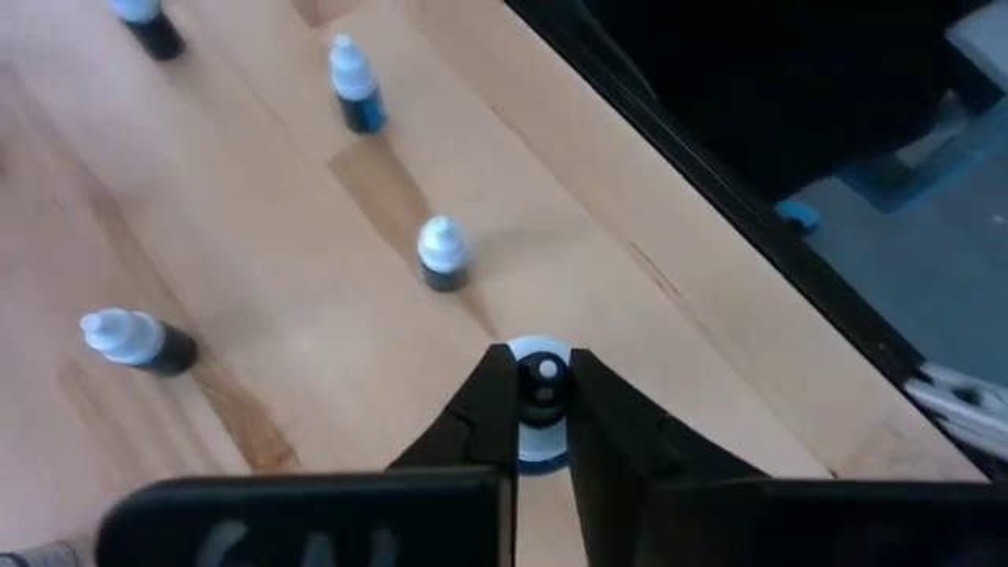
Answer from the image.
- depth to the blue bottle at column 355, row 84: 21 centimeters
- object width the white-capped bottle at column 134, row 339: 2 centimeters
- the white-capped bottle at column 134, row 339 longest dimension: 4 centimeters
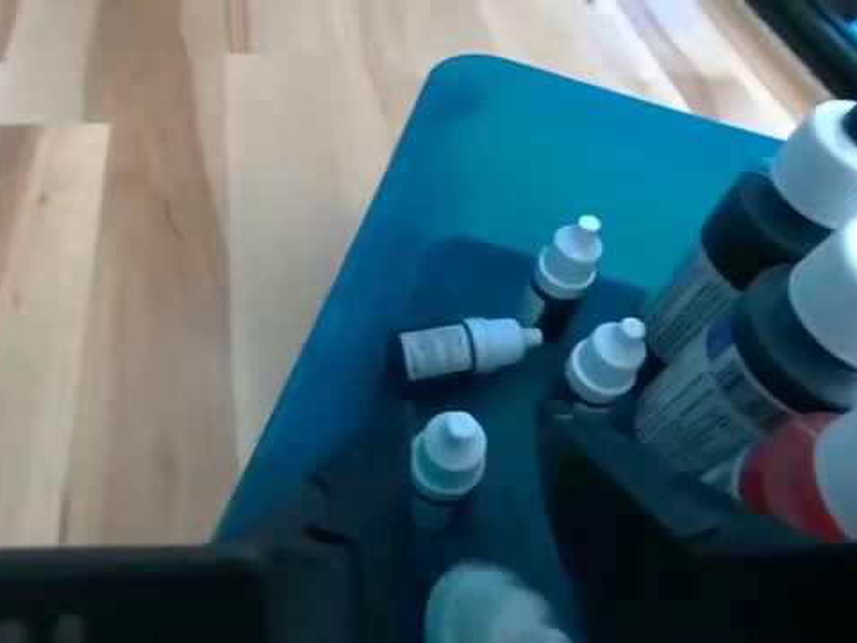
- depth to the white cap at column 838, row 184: 12 centimeters
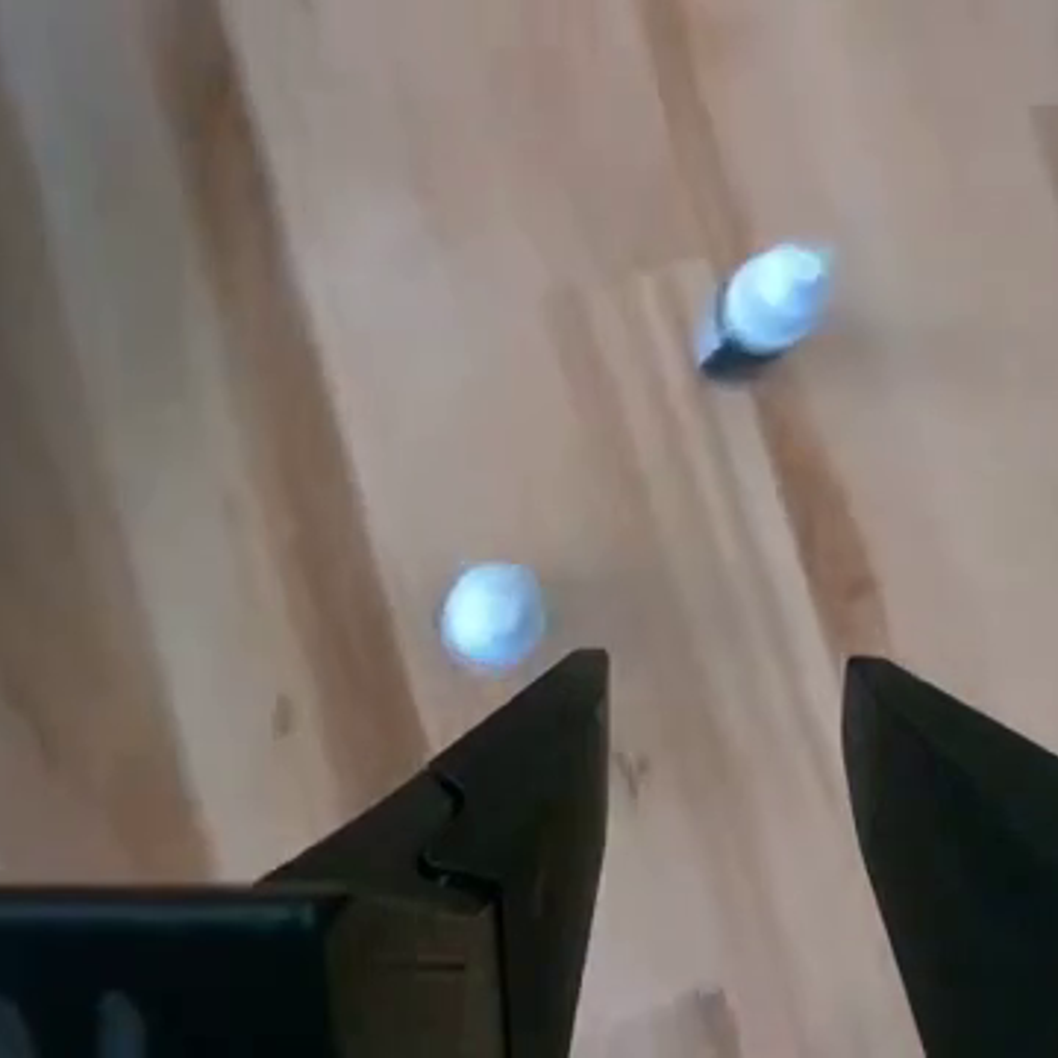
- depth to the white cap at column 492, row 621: 16 centimeters
